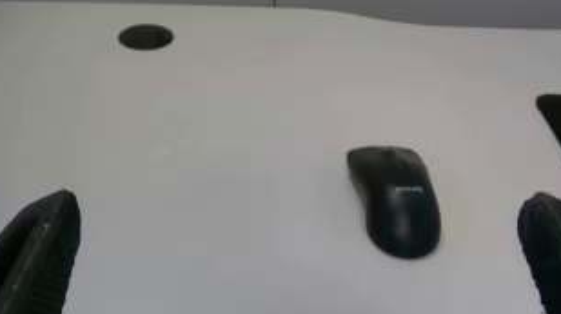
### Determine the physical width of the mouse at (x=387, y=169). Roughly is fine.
The span of the mouse at (x=387, y=169) from edge to edge is 5 cm.

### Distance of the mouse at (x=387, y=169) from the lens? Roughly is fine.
From the lens, the mouse at (x=387, y=169) is about 44 cm away.

